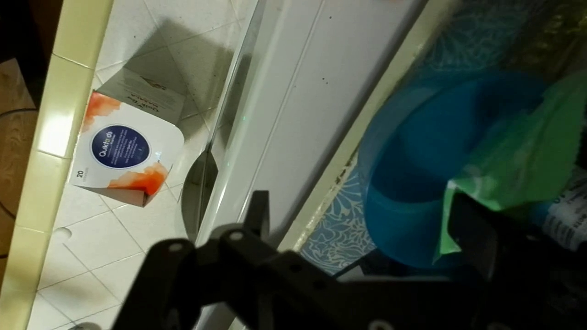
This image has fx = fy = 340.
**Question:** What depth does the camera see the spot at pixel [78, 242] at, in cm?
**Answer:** 61.2 cm

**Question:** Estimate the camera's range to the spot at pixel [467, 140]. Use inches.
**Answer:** 6.8 in

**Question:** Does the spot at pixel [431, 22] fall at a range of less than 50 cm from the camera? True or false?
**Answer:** true

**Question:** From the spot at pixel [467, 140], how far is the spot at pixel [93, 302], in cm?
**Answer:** 77.7 cm

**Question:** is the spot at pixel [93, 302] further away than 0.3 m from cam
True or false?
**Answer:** true

